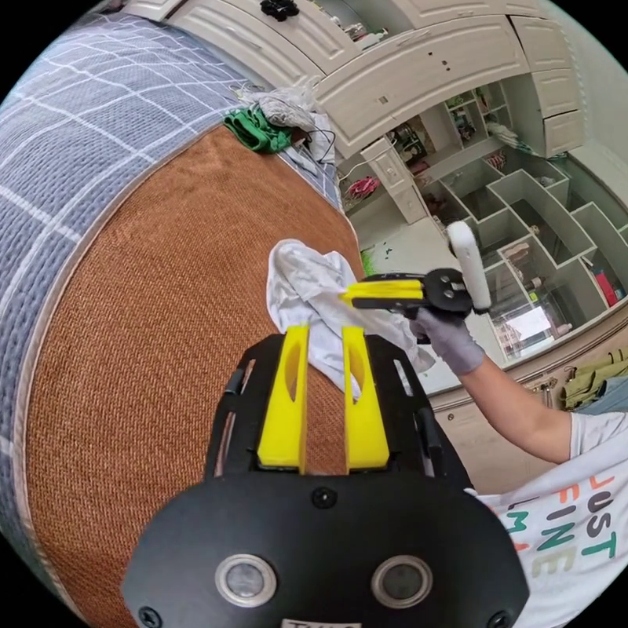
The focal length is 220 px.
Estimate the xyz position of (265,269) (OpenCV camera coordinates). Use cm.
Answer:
(-9.4, -8.7, 42.2)

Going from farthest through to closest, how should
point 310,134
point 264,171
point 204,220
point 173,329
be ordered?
point 310,134 > point 264,171 > point 204,220 > point 173,329

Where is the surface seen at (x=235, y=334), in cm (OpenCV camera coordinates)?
(-11.2, 2.7, 30.4)

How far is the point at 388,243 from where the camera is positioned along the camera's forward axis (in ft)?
7.634

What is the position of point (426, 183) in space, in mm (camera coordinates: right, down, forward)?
(1291, -1563, 2139)

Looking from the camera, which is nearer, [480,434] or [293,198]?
[293,198]

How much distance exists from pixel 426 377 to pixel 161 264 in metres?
1.832

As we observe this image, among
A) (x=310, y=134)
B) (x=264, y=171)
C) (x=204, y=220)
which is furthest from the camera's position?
(x=310, y=134)

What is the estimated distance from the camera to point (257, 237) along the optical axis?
1.473 ft

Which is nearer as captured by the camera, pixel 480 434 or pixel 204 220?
pixel 204 220

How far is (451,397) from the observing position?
1.516 m

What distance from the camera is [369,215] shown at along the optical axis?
2.611 metres

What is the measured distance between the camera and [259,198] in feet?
1.722

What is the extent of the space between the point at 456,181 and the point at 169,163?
9.788ft

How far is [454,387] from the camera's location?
149.7 cm

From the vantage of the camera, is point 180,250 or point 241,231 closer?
point 180,250

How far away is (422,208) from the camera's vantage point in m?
1.973

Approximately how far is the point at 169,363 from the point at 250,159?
0.642 meters

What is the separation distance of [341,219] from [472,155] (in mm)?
2400

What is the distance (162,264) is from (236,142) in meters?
0.562

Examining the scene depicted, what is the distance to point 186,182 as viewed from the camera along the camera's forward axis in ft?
1.146

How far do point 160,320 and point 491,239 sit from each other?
2.767 meters

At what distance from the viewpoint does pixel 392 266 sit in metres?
2.196
